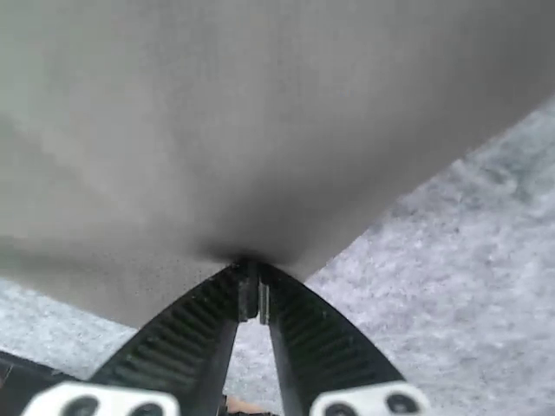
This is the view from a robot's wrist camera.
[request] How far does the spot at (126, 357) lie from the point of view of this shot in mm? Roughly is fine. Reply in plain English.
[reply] In this image, the depth of the spot at (126, 357) is roughly 85 millimetres.
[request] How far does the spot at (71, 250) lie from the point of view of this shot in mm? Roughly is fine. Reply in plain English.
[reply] In this image, the depth of the spot at (71, 250) is roughly 152 millimetres.
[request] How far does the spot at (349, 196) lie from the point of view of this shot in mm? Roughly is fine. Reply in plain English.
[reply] In this image, the depth of the spot at (349, 196) is roughly 124 millimetres.
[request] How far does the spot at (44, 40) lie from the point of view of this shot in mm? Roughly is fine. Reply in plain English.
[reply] In this image, the depth of the spot at (44, 40) is roughly 97 millimetres.
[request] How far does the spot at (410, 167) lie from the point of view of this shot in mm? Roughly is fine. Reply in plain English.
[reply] In this image, the depth of the spot at (410, 167) is roughly 115 millimetres.
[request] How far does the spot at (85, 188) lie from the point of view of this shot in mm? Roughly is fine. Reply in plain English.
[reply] In this image, the depth of the spot at (85, 188) is roughly 130 millimetres.
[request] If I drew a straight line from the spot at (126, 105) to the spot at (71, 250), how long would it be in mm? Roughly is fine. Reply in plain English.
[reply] Measured point to point, the spot at (126, 105) and the spot at (71, 250) are 74 millimetres apart.
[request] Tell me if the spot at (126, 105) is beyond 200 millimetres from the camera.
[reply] no
